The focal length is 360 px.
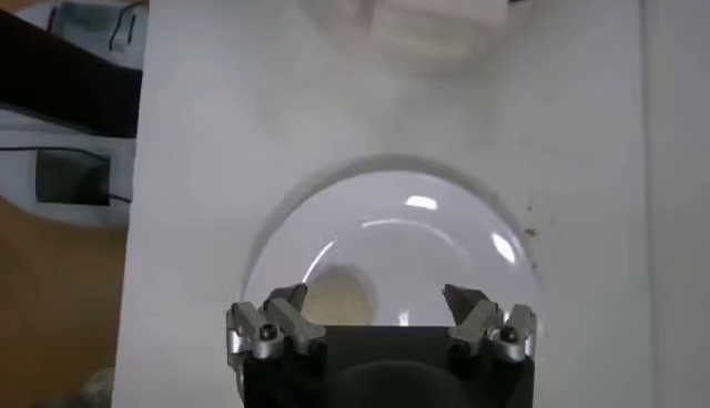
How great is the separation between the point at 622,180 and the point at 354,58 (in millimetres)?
346

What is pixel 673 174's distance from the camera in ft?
1.381

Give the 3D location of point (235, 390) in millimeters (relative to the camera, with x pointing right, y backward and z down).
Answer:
(-127, -371, 190)

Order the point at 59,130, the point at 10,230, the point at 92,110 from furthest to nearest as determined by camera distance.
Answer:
the point at 10,230, the point at 59,130, the point at 92,110

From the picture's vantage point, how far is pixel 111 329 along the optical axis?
3.450 ft

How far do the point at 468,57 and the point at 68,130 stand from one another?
0.959 meters

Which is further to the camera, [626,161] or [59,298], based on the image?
[59,298]

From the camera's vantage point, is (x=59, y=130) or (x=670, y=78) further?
(x=59, y=130)

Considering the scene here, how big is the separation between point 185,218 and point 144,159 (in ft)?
0.258

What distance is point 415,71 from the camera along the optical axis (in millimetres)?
415

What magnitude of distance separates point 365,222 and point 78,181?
0.863 metres

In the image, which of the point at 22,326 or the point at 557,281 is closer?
the point at 557,281

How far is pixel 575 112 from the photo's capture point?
1.403 ft

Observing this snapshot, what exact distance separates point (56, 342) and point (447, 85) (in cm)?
126.7

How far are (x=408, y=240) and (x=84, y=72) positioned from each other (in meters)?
0.760

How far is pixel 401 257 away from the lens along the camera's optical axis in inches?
15.33

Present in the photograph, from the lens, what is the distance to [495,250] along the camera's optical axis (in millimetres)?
389

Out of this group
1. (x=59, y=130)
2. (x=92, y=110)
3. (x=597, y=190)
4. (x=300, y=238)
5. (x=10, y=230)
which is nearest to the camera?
(x=300, y=238)

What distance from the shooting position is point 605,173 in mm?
426

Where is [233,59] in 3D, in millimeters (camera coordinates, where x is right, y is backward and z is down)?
(-140, -403, -163)

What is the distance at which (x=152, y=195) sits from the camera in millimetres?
382

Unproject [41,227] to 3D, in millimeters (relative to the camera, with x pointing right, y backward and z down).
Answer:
(-909, -1031, 64)

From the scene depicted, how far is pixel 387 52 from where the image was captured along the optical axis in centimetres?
41.4
